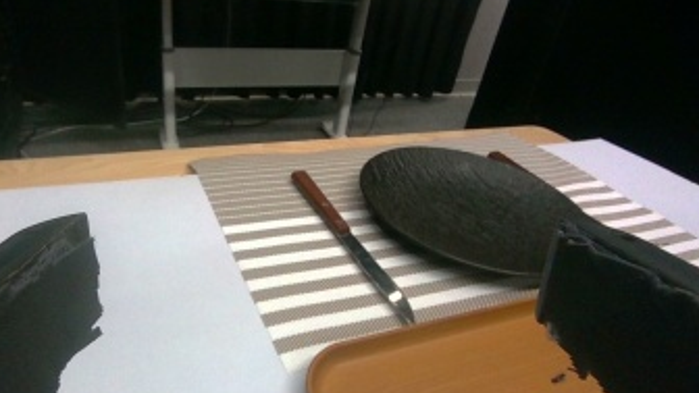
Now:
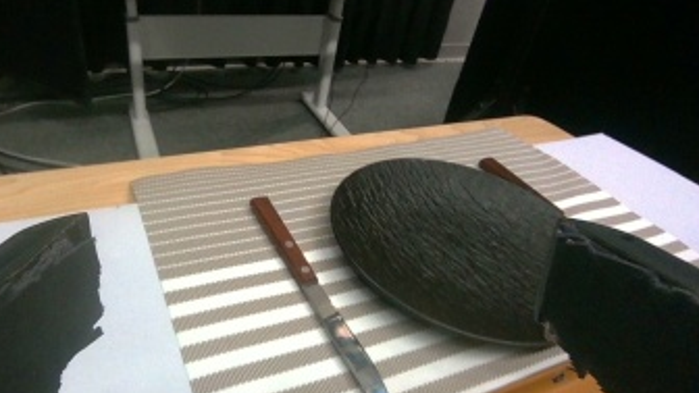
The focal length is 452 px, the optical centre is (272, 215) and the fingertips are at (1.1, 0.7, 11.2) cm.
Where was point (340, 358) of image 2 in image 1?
[370, 283]
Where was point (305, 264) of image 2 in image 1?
[339, 218]
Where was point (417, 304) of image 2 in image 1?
[436, 245]
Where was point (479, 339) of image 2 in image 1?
[488, 272]
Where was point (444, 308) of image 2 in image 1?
[457, 251]
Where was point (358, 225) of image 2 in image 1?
[383, 193]
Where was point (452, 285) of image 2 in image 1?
[462, 238]
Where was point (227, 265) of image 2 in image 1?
[274, 218]
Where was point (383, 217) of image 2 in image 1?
[404, 189]
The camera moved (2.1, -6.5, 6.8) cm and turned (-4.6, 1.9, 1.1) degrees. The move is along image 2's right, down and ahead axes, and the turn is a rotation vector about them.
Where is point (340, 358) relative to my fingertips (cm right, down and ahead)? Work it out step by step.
Same point in image 1: (370, 283)
Lens distortion: small
Corrected for the turn = (370, 283) rotated by (4.6, -1.9, -1.1) degrees = (355, 244)
Shift in y = 244 - 358 = -114 px
Pixels from centre = 244 - 215 = 29 px
Depth = (focal length × move down - pixels from centre × move ahead) / shift = (452 × (-6.5) - 29 × 6.8) / (-114) = (-2938 - 197.2) / (-114) = -3135.2 / (-114) = 27.5 cm
Right of the camera = (x - centre x) × depth / focal length = (340 - 272) × 27.5 / 452 = 4.1 cm
Down from the camera = (y - centre y) × depth / focal length = (358 - 215) × 27.5 / 452 = 8.7 cm
Offset = (right, down, depth) - fingertips = (4.1, 8.7, 27.5) - (1.1, 0.7, 11.2) = (3.0, 8.0, 16.3) cm
If I closed now, would that point be between the fingertips? no
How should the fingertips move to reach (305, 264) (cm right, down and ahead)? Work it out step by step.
Same point in image 1: (339, 218)
Lens distortion: small
Corrected for the turn = (339, 218) rotated by (4.6, -1.9, -1.1) degrees = (324, 181)
Shift in y = 181 - 264 = -83 px
Pixels from centre = 181 - 215 = -34 px
Depth = (focal length × move down - pixels from centre × move ahead) / shift = (452 × (-6.5) - (-34) × 6.8) / (-83) = (-2938 - (-231.2)) / (-83) = -2706.8 / (-83) = 32.6 cm
Right of the camera = (x - centre x) × depth / focal length = (305 - 272) × 32.6 / 452 = 2.4 cm
Down from the camera = (y - centre y) × depth / focal length = (264 - 215) × 32.6 / 452 = 3.5 cm
Offset = (right, down, depth) - fingertips = (2.4, 3.5, 32.6) - (1.1, 0.7, 11.2) = (1.3, 2.8, 21.4) cm
If I closed now, would that point be between the fingertips? no
